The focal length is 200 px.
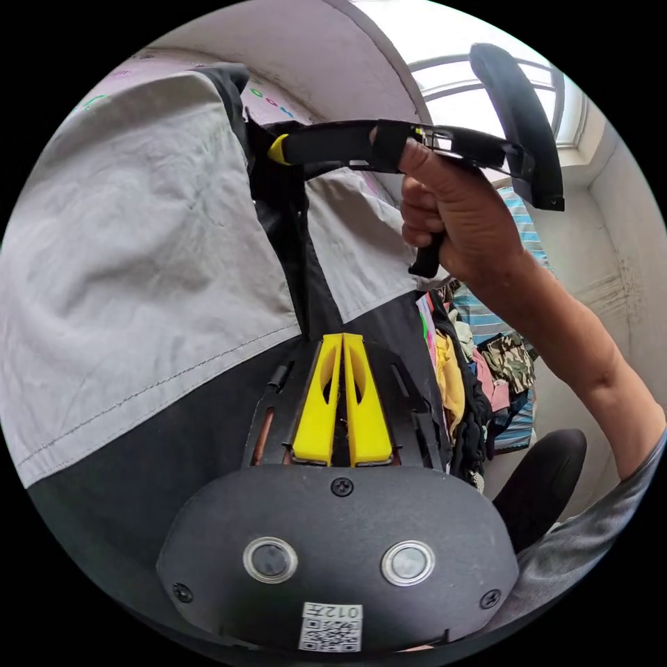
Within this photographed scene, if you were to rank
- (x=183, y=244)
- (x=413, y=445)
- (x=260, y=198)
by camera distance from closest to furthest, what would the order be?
(x=413, y=445) < (x=183, y=244) < (x=260, y=198)

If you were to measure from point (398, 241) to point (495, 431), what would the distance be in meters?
1.280

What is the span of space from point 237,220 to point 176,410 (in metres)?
0.134

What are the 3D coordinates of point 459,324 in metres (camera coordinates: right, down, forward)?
(0.859, -0.106, 1.208)

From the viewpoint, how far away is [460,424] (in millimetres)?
646

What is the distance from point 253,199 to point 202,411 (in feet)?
0.550

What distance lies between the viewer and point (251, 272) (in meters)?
0.128

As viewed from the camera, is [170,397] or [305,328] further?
[305,328]

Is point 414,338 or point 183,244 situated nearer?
point 183,244

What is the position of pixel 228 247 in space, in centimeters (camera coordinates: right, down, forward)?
(-7.5, -6.3, 11.5)

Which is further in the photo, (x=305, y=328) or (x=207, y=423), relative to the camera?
(x=305, y=328)

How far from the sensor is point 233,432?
0.087m

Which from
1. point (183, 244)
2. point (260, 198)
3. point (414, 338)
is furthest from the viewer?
point (414, 338)

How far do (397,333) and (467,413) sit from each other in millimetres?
671

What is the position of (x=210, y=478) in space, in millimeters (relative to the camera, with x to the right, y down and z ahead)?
(-61, 67, 68)

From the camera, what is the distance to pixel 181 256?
0.086 metres

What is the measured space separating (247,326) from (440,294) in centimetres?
106.2

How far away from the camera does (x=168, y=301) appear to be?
7.7 centimetres

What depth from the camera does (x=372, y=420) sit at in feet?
0.237

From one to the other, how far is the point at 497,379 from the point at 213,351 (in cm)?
154.3

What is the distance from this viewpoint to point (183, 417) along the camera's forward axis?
0.069 metres

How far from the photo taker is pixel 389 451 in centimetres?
6.1

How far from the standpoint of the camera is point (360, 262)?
0.275 m
